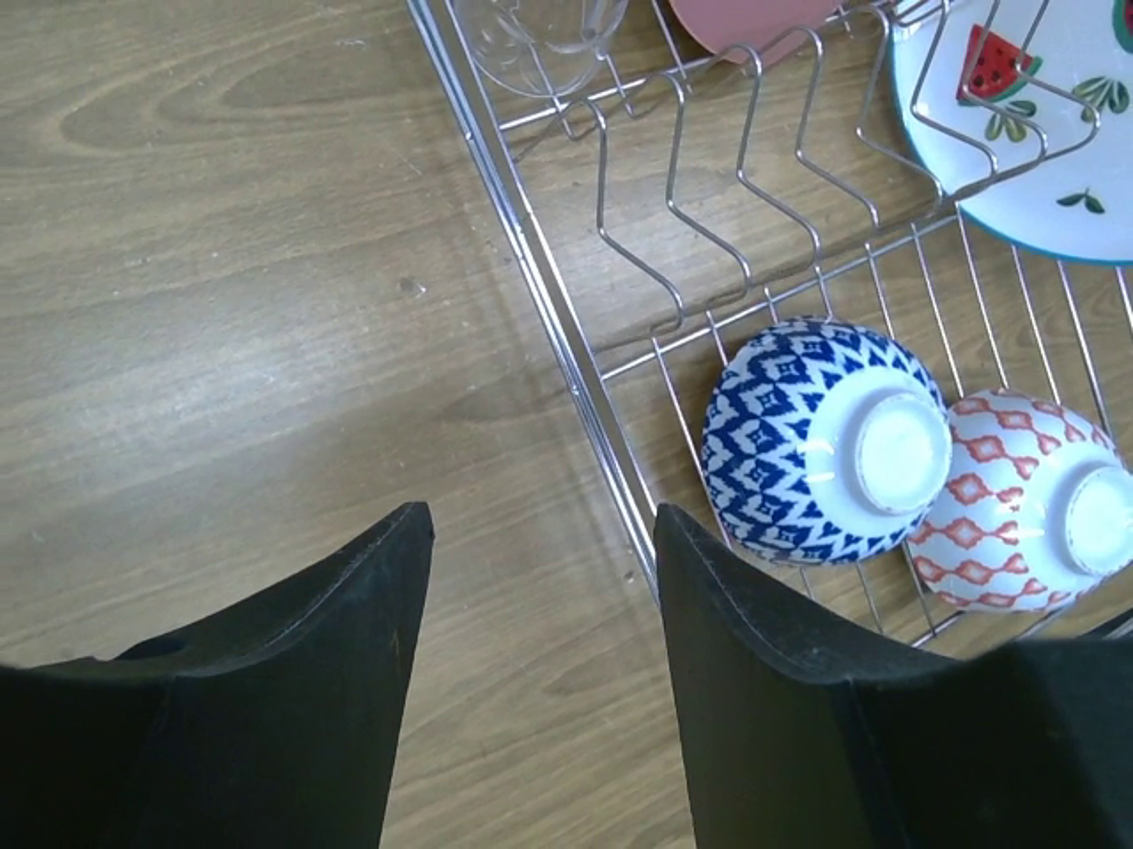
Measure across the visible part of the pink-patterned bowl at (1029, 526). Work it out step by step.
Actual size ≈ 10.0 cm
Opposite edges: (1000, 611), (1065, 408)
Size in pixels = √((1065 - 1000)² + (611 - 408)²) = 213 px
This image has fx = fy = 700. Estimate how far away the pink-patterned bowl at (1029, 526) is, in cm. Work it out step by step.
Distance = focal length · actual size / size in pixels = 700 · 10.0 / 213 = 32.9 cm
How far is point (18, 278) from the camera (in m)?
0.253
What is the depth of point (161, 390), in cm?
26.8
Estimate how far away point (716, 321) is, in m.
0.336
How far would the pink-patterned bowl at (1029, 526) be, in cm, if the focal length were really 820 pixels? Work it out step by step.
Distance = focal length · actual size / size in pixels = 820 · 10.0 / 213 = 38.5 cm
